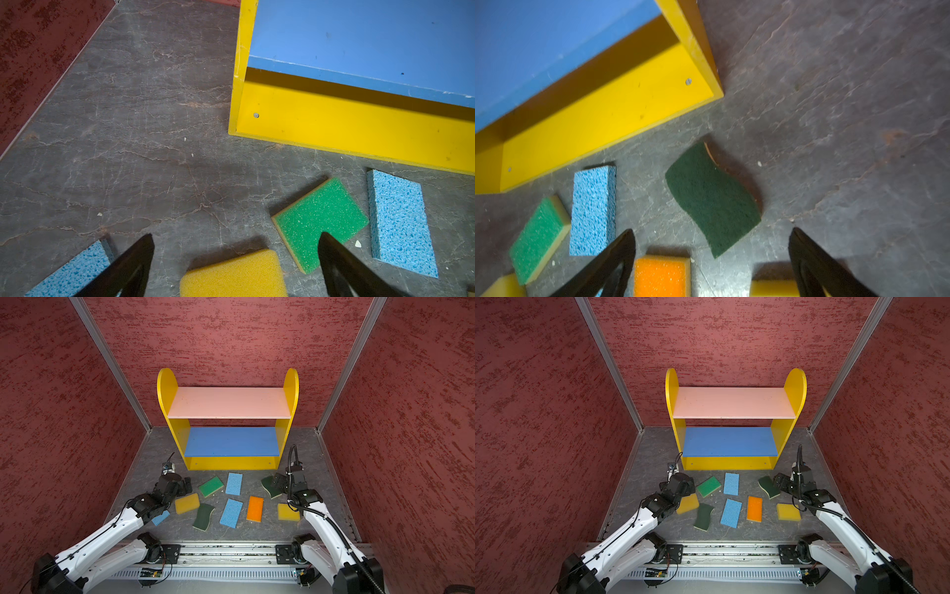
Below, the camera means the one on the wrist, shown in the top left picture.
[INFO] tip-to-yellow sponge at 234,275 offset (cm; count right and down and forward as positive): +0.0, +11.2, +4.4
